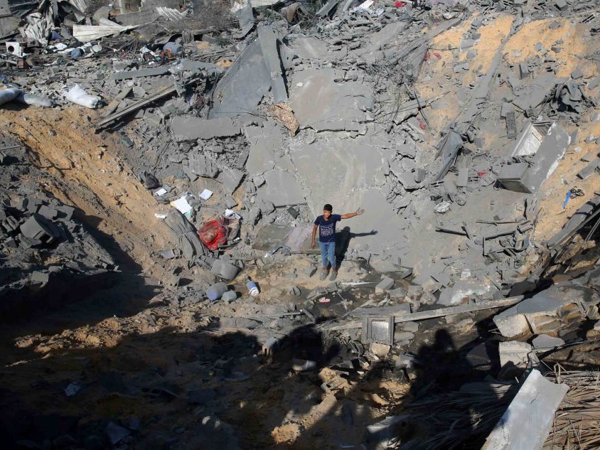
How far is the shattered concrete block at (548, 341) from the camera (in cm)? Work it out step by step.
Edge pixels: (531, 344), (564, 341)
Physical span: about 30.4 cm
Apparent span = sqrt((564 - 531)^2 + (344 - 341)^2) = 33 px
Focal length: about 480 px
Distance from the camera = focal length * physical span / apparent span = 480 * 30.4 / 33 = 442.2 cm
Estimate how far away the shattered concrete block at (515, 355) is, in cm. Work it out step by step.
Edge pixels: (498, 351), (531, 351)
Physical span: about 30.0 cm
Apparent span = 531 - 498 = 33 px
Distance from the camera = focal length * physical span / apparent span = 480 * 30.0 / 33 = 436.4 cm
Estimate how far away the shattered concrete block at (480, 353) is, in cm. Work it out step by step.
Edge pixels: (465, 358), (488, 350)
Physical span: about 24.8 cm
Apparent span = sqrt((488 - 465)^2 + (358 - 350)^2) = 24 px
Distance from the camera = focal length * physical span / apparent span = 480 * 24.8 / 24 = 496.0 cm
